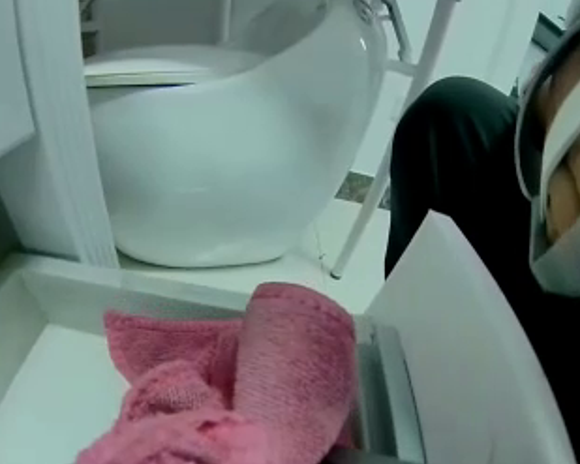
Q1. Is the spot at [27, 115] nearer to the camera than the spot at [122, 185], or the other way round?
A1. The spot at [27, 115]

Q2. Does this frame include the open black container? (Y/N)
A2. N

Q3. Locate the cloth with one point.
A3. [235, 406]

